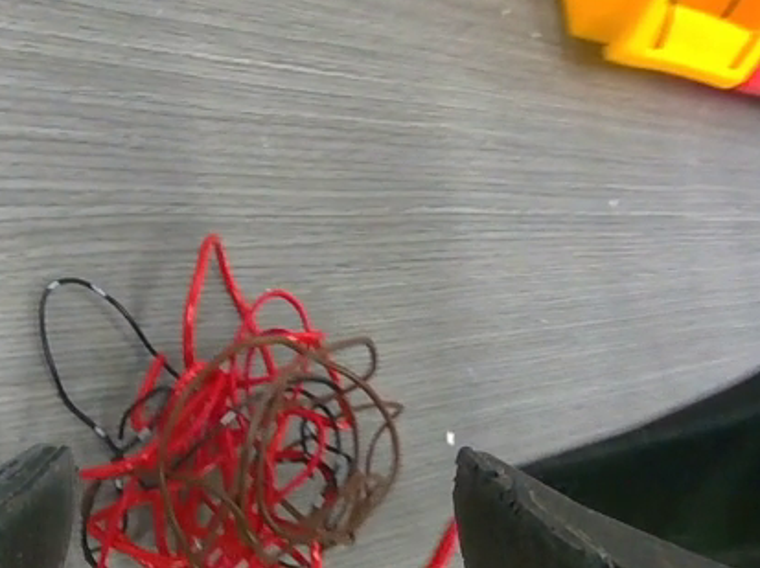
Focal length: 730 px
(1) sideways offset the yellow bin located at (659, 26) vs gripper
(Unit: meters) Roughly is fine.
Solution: 0.18 m right, approximately.
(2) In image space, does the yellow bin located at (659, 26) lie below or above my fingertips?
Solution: In the camera image, the yellow bin located at (659, 26) is above the fingertips.
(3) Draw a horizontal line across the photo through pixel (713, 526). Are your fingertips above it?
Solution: Yes.
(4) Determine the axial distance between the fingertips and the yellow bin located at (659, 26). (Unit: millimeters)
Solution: The yellow bin located at (659, 26): 253 mm.
